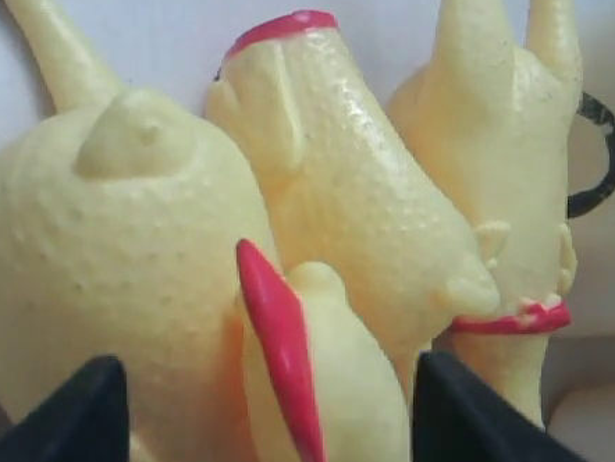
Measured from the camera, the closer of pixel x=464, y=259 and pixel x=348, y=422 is pixel x=348, y=422.
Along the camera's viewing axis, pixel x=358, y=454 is 14.1 cm out.
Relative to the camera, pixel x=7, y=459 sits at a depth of 8.2 cm.
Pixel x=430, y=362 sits 11.1 cm from the camera.
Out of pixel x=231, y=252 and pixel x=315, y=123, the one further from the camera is pixel x=315, y=123.
